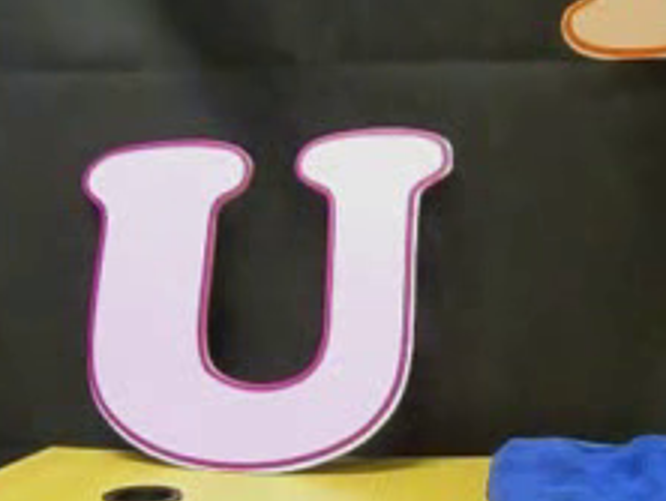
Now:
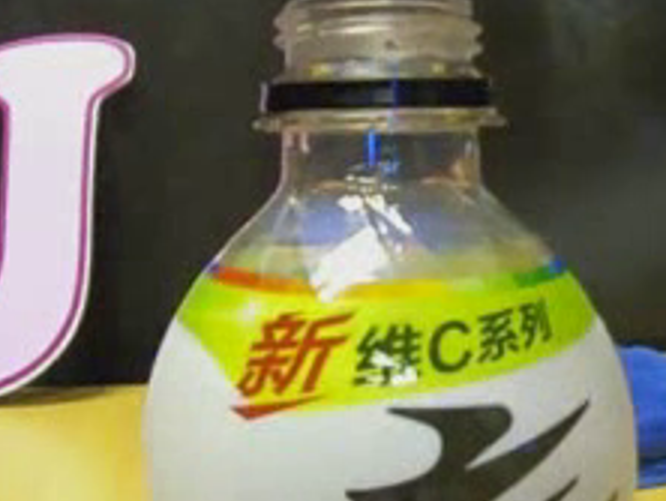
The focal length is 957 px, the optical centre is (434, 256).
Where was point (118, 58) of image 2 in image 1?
[437, 152]
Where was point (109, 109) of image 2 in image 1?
[429, 200]
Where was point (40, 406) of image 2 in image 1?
[359, 474]
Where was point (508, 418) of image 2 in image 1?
out of view
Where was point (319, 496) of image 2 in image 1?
out of view
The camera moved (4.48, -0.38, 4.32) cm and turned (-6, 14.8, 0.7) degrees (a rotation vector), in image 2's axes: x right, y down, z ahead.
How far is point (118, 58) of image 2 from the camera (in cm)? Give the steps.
Same point in image 1: (437, 152)
Lens distortion: too large to triangulate
Depth ≈ 62.9 cm
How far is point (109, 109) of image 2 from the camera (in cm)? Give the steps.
Same point in image 1: (429, 200)
Lens distortion: too large to triangulate
Depth ≈ 63.7 cm
